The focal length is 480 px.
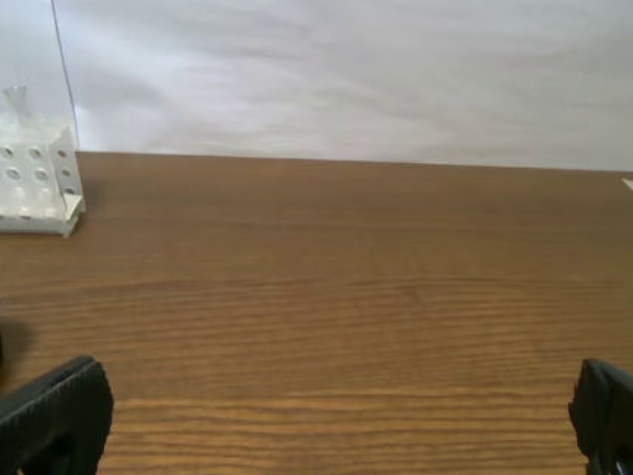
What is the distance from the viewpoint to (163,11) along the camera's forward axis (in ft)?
1.721

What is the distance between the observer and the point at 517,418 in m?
0.308

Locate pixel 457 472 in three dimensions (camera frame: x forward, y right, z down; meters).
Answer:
(0.272, 0.082, 0.136)

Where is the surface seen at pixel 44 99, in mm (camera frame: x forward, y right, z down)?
(563, -309, -158)

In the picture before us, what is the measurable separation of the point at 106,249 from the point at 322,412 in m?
0.252

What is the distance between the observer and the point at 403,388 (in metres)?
0.323

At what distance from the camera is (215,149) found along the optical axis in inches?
24.18

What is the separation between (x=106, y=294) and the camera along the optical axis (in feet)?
1.258

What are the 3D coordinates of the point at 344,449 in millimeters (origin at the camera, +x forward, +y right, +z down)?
(282, 17, 125)

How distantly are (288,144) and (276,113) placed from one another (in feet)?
0.142

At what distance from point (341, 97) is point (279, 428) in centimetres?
42.0

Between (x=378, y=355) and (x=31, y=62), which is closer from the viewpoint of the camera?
(x=378, y=355)

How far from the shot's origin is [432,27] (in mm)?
554

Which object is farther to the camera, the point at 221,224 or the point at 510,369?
the point at 221,224

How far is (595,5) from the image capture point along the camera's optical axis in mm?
553

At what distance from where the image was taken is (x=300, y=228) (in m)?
0.490

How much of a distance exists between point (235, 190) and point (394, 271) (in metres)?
0.214

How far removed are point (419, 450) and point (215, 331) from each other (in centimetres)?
16.5

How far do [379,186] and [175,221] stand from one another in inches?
9.65

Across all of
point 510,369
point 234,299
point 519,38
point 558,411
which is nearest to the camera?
point 558,411

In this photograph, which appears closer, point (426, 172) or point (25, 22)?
point (25, 22)

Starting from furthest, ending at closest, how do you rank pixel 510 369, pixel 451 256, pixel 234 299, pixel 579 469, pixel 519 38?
pixel 519 38, pixel 451 256, pixel 234 299, pixel 510 369, pixel 579 469

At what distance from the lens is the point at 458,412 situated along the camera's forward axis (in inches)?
12.14
